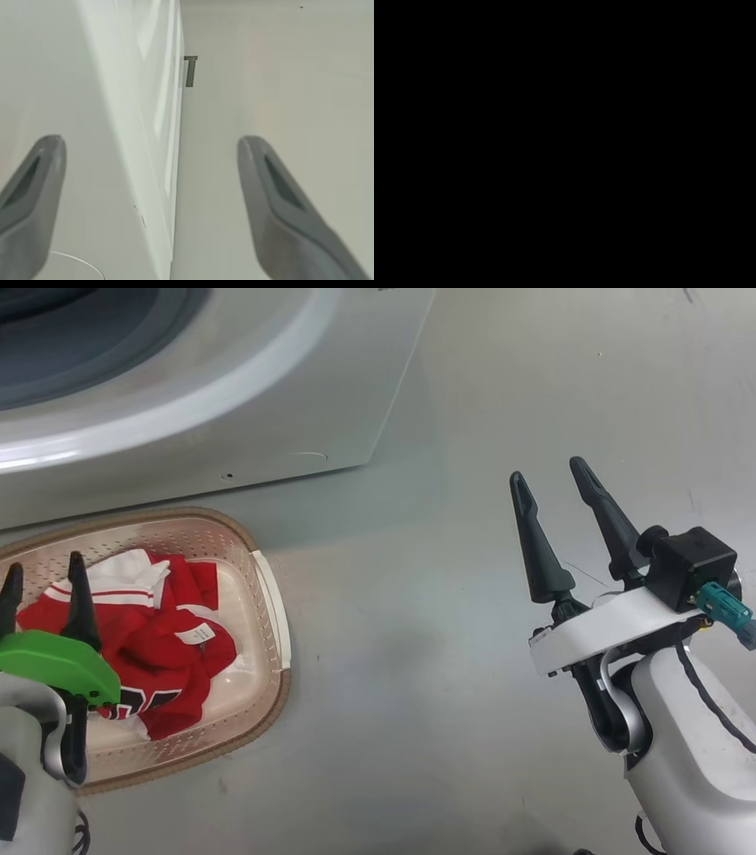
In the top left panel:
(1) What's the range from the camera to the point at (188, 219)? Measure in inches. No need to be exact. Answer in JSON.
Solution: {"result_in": 21}
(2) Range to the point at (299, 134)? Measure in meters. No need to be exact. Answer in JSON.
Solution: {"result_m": 0.63}
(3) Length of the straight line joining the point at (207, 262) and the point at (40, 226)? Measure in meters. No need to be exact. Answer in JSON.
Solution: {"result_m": 0.43}
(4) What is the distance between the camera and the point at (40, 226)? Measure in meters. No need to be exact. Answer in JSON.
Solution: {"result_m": 0.08}
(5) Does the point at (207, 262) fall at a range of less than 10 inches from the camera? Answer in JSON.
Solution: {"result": false}
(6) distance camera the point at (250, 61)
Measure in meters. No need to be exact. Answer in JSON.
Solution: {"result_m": 0.75}
